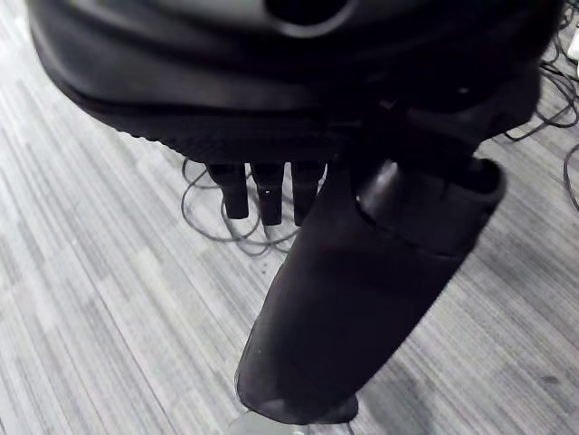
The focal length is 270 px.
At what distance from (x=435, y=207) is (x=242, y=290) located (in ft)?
2.099

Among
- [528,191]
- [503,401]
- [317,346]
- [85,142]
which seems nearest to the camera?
[317,346]

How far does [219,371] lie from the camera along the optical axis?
60.4 centimetres

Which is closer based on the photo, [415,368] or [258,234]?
[415,368]

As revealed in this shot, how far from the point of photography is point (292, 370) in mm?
101

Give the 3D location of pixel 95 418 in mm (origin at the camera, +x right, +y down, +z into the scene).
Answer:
(-451, 411, 586)

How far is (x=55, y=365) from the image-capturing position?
62.3cm

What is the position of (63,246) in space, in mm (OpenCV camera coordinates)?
(-626, 49, 712)

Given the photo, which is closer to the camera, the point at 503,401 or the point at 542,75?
the point at 503,401

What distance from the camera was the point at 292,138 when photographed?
0.061 metres

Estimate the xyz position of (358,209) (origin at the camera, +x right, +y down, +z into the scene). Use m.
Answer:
(0.013, -0.004, 0.063)

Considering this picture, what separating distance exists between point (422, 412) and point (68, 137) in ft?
3.851

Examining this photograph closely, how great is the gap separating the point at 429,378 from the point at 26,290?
97.8 centimetres

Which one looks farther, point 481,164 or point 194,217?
point 194,217

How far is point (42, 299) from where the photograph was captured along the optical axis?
0.672 m

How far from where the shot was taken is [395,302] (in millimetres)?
73

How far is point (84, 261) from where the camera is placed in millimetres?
697

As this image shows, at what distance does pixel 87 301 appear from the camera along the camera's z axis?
2.185 ft

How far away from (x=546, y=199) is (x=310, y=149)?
2.764ft

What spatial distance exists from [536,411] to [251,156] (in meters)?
0.770

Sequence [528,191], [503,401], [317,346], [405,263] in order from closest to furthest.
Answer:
[405,263]
[317,346]
[503,401]
[528,191]

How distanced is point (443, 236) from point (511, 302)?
27.84 inches

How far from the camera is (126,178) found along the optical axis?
2.507 ft
